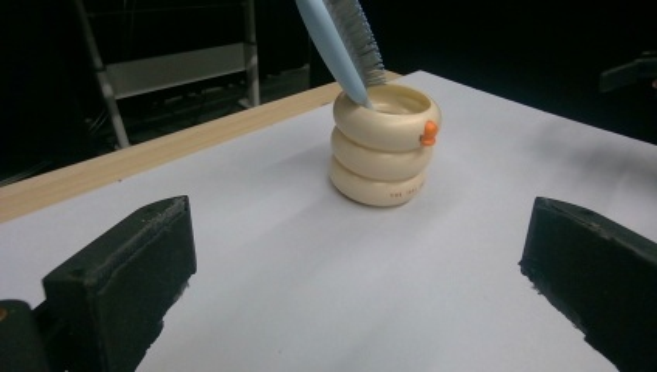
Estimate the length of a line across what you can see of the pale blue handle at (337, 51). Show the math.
True size ≈ 1.9 cm
Edges: (323, 59), (345, 48)
Apparent size = √((345 − 323)² + (59 − 48)²) = 25 px
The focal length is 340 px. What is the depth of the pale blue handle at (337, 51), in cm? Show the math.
Depth = focal length × true size ÷ apparent size = 340 × 1.9 ÷ 25 = 25.8 cm
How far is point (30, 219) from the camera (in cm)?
29.2
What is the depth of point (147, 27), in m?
1.47
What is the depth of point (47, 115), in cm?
115.7
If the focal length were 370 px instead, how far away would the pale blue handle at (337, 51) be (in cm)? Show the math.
Depth = focal length × true size ÷ apparent size = 370 × 1.9 ÷ 25 = 28.1 cm
